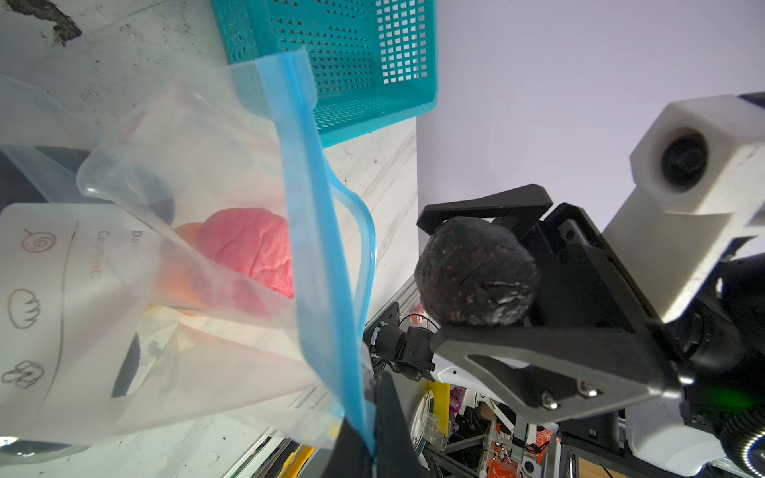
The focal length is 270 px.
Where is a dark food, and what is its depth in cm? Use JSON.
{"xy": [476, 277], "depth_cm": 11.1}
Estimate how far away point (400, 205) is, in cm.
62.9
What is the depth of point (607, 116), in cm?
53.1
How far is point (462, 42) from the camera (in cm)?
61.1
